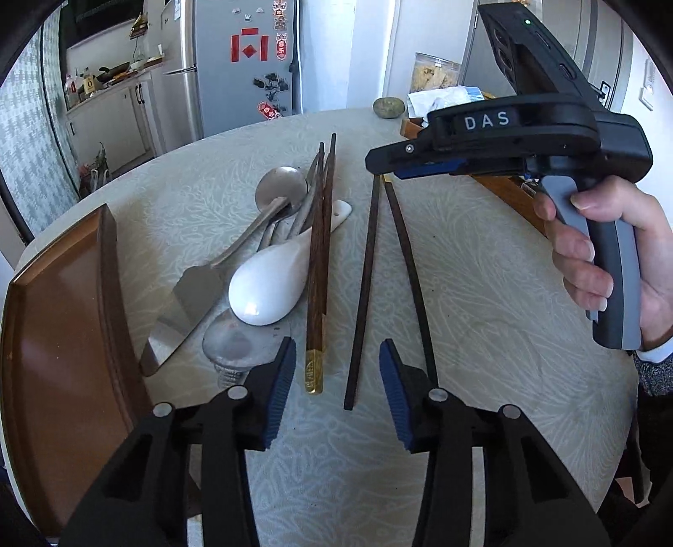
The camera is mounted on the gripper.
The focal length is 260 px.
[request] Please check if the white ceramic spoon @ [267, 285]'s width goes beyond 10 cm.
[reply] No.
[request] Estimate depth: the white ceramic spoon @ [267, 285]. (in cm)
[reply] 13.9 cm.
